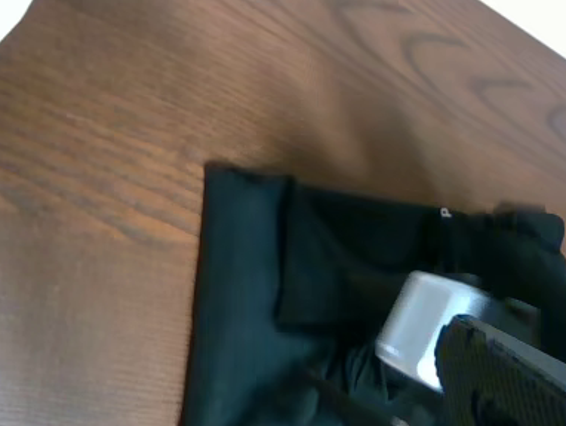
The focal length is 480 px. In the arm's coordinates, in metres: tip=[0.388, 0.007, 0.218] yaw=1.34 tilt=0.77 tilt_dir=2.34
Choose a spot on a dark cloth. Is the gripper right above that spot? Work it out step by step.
Dark cloth: pixel (313, 251)
Where the gripper would land: (38, 280)
Gap right in the picture ≈ 0.185 m
Gap up in the picture ≈ 0.020 m
Picture right, in the arm's axes = (cos(yaw), sin(yaw)) = (cos(1.34), sin(1.34)) = (0.229, 0.973)
Picture up, in the arm's axes = (-sin(yaw), cos(yaw)) = (-0.973, 0.229)
Move = gap right * picture right + gap up * picture up = 0.185 * (0.229, 0.973) + 0.020 * (-0.973, 0.229) = (0.023, 0.185) m
Goal = tip + move = (0.388, 0.007) + (0.023, 0.185) = (0.411, 0.192) m
Length of the move = sqrt(0.023^2 + 0.185^2) = 0.186 m
Lined up (within 0.02 m)? 0.186 >= 0.02, so no
